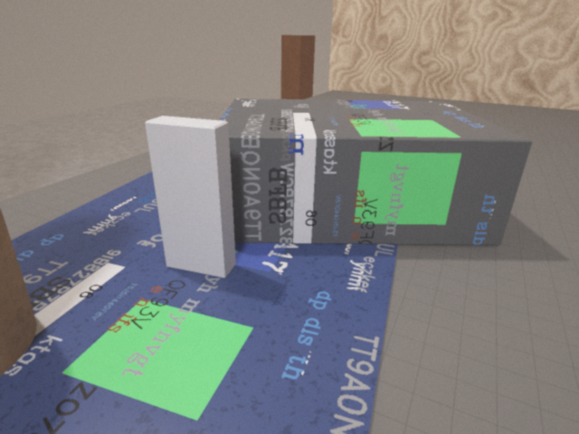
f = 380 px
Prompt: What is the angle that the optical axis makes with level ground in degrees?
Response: 26 degrees

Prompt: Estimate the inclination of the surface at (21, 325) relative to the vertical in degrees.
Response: 2 degrees

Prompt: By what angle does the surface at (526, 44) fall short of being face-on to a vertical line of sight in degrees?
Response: 90 degrees

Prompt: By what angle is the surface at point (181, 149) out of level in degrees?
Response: 90 degrees

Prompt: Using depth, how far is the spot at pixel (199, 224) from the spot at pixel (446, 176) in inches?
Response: 6 inches

